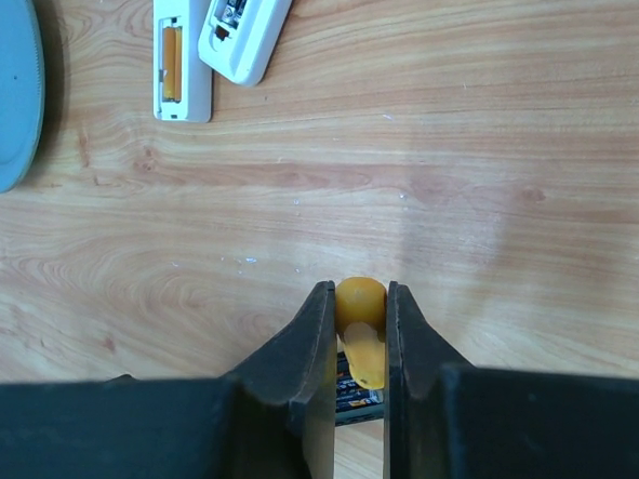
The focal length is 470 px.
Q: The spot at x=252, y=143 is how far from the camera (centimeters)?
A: I'd estimate 29.0cm.
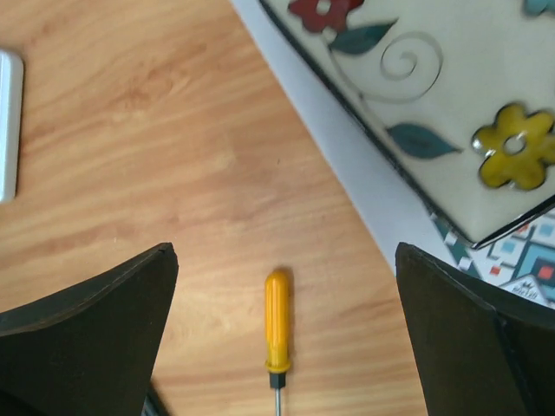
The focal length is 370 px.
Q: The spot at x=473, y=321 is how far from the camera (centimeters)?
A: I'd estimate 8.1cm.
